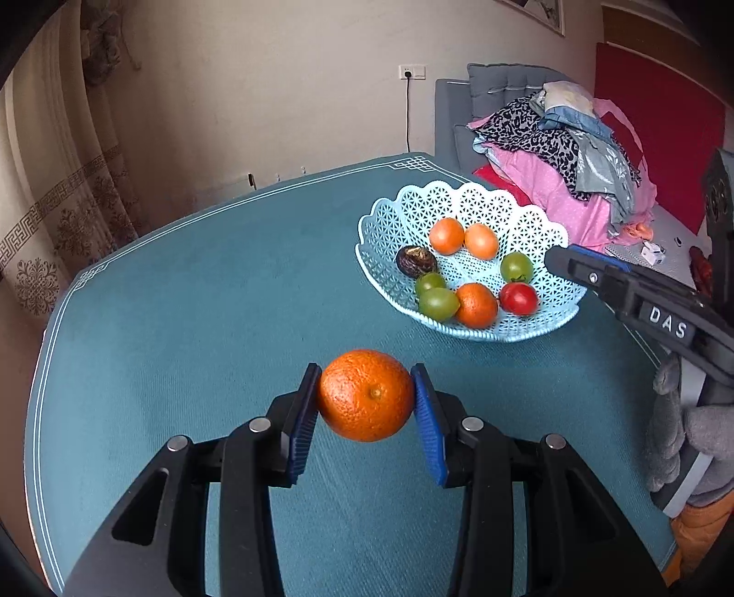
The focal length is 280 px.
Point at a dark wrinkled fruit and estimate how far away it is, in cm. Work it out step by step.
Pixel: (416, 262)
Endpoints: (397, 267), (433, 254)
Size in pixels = sqrt((433 - 397)**2 + (267 - 254)**2) = 38 px
Actual size ~ 3.7 cm
Distance from the camera = focal length * actual size / size in pixels = 280 * 3.7 / 38 = 27.3 cm
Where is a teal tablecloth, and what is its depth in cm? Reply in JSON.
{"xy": [184, 322], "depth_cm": 25.0}
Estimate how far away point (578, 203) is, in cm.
88.1
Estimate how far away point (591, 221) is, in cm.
85.6
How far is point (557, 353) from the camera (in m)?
0.209
